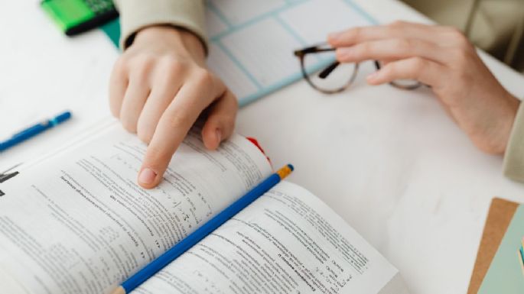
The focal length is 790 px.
longest dimension the black eyeglass frame at pixel x=333, y=66
Give it in centimeters. 13.4 centimeters or so.
Now find how far the eyeglasses at pixel x=335, y=70 is from the black eyeglass frame at pixel x=333, y=66. Give it in centimeters. Around 1.0 centimeters, point to point.
I'd like the distance from the camera to the eyeglasses at pixel x=335, y=70. Give it in centimeters. Looks like 79.5 centimeters.
How far into the scene is the black eyeglass frame at pixel x=333, y=66, counting from the camera? Give it in centimeters. About 78.6 centimeters from the camera.
